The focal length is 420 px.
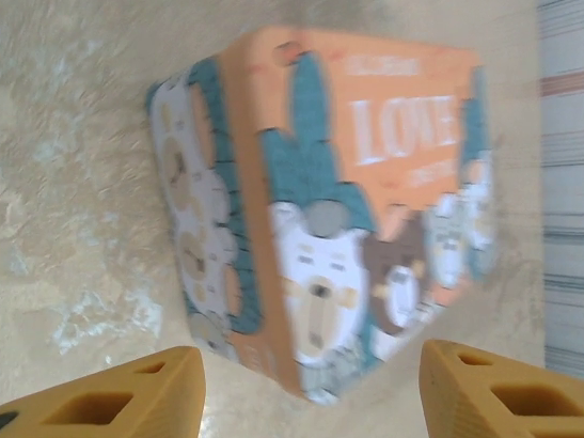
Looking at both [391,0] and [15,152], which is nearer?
[15,152]

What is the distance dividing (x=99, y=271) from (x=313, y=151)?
3.76 inches

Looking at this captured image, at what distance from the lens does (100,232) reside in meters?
0.16

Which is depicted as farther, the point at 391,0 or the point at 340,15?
the point at 391,0

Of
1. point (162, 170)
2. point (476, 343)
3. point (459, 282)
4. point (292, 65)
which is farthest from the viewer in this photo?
point (476, 343)

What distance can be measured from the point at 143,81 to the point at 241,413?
16.5cm

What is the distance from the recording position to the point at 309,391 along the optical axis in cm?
13.9

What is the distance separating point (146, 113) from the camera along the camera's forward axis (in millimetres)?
174

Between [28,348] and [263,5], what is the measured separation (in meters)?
0.19

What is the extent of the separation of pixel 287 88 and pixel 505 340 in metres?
0.46

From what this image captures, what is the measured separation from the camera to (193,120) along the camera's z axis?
0.489ft

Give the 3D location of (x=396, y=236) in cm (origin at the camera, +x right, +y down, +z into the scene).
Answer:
(4.4, 0.7, 17.5)

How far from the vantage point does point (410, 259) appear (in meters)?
0.18

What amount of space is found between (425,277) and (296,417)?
4.52 inches

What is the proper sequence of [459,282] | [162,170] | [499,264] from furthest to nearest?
[499,264]
[459,282]
[162,170]

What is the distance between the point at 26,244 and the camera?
0.478ft

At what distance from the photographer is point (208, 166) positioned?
149mm

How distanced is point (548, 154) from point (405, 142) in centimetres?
55.7

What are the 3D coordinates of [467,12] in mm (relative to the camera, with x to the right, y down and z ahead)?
(169, -199, 389)

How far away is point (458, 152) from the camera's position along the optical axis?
0.21 metres

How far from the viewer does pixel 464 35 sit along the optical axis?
386 mm

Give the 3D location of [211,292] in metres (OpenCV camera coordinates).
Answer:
(-0.032, 0.029, 0.168)

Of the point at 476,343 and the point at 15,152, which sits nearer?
the point at 15,152
